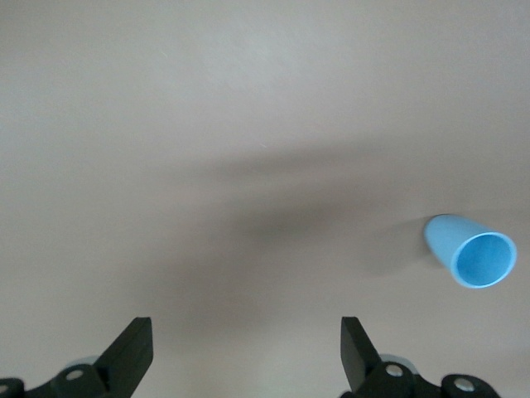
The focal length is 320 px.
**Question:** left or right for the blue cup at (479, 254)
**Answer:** Right

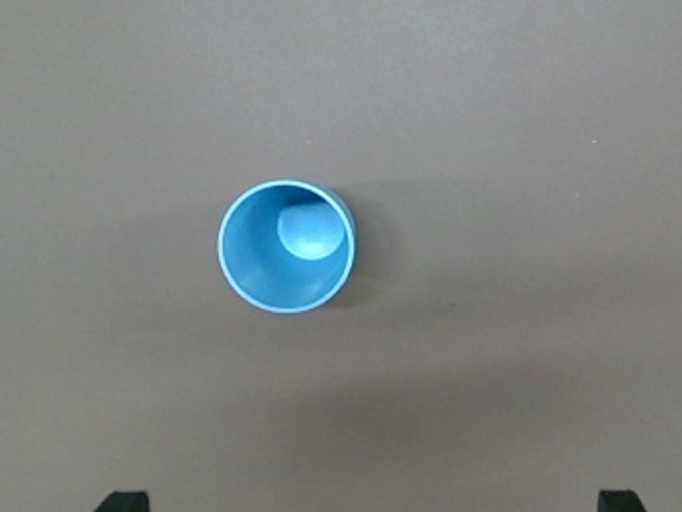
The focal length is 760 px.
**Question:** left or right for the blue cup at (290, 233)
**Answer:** Left

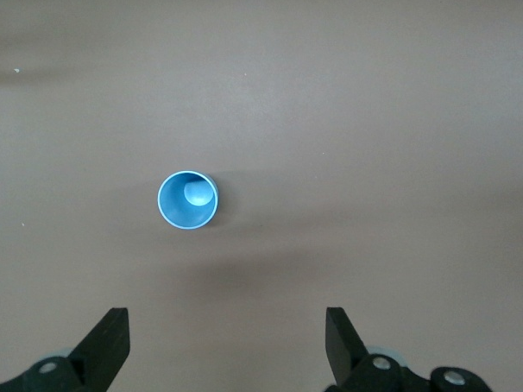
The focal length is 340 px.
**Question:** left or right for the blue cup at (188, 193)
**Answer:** Left

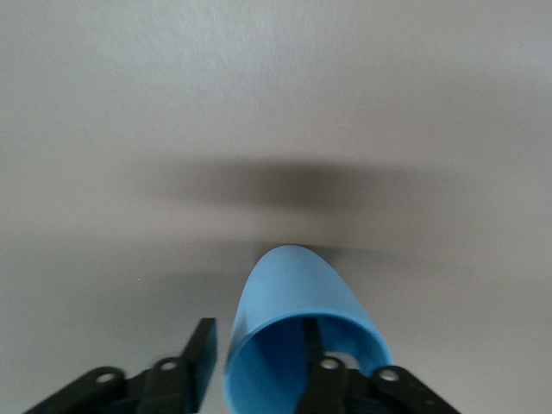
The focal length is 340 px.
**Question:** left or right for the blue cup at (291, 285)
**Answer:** Right

